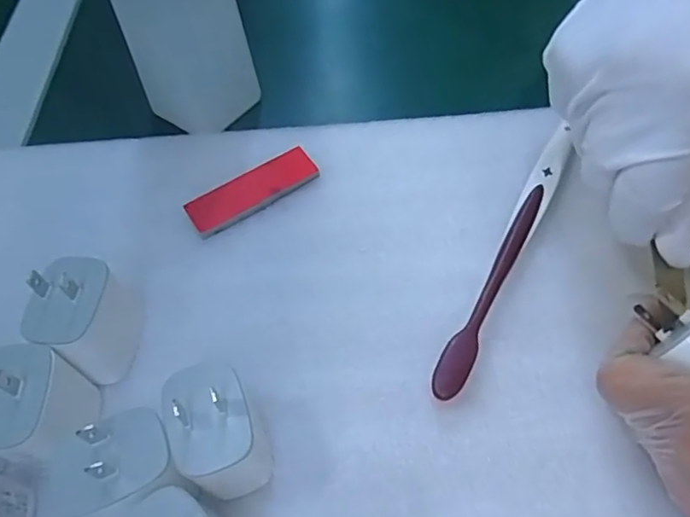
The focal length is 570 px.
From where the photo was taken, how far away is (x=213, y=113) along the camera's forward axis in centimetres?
36.3

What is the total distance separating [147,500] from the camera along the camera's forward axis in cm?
19.0

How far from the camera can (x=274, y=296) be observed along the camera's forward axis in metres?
0.282

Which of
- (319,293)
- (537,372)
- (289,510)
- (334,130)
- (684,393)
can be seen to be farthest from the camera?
(334,130)

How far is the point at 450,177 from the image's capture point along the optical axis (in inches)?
12.58

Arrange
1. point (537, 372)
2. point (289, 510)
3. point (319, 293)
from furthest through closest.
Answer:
point (319, 293) → point (537, 372) → point (289, 510)

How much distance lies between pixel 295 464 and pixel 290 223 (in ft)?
0.413

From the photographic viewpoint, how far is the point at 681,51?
195mm

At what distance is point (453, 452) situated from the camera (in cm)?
23.8

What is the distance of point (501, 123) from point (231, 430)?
0.767 feet

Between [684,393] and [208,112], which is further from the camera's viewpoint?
[208,112]

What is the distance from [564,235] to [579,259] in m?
0.015

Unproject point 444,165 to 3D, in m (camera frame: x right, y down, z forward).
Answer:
(0.056, -0.053, 0.324)

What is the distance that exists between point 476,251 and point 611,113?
0.321ft

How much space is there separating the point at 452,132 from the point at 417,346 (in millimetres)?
138

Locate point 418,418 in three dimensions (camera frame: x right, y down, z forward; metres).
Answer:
(0.031, 0.069, 0.247)

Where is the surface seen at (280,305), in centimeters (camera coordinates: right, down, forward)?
(-3.2, 2.3, 27.9)

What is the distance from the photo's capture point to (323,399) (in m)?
0.252

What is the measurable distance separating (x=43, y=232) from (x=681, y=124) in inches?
11.86

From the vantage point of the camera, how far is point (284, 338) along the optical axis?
269mm

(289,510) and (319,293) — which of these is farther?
(319,293)

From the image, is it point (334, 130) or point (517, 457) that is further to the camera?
point (334, 130)

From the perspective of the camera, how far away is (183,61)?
0.331 metres
